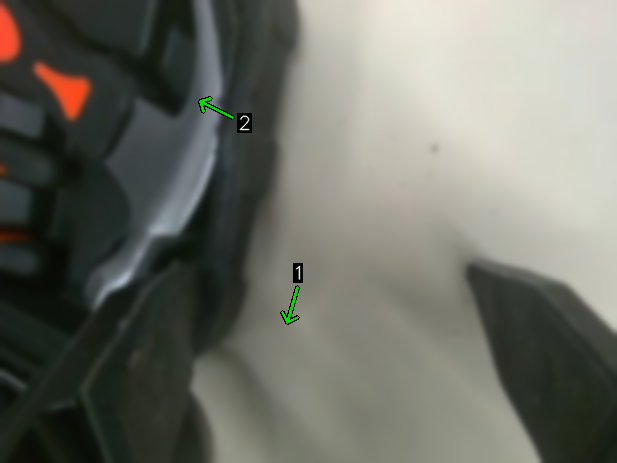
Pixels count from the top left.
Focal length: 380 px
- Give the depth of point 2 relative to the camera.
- about 93 millimeters
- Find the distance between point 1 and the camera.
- about 124 millimeters
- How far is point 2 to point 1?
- about 72 millimeters
